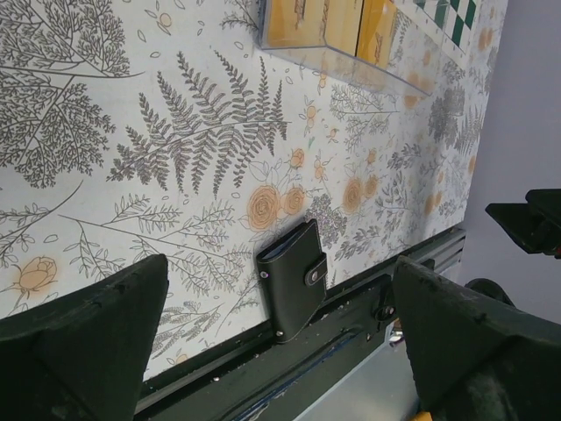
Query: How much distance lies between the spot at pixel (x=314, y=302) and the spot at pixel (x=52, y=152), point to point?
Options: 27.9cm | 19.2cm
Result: 27.9cm
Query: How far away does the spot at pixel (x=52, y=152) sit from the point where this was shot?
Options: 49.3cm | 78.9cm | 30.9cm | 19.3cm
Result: 19.3cm
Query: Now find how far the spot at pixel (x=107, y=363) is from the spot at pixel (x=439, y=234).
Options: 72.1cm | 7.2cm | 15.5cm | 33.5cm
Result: 72.1cm
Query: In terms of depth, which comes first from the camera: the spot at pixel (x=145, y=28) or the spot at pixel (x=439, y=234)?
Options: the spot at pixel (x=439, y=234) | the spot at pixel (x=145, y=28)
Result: the spot at pixel (x=145, y=28)
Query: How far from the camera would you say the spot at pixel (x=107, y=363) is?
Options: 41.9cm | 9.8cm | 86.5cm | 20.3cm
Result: 9.8cm
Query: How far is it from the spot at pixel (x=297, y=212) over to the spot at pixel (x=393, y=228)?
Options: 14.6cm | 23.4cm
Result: 23.4cm
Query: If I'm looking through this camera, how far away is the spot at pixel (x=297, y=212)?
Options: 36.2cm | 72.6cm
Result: 36.2cm
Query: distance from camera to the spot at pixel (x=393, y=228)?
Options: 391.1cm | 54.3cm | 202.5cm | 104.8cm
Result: 54.3cm
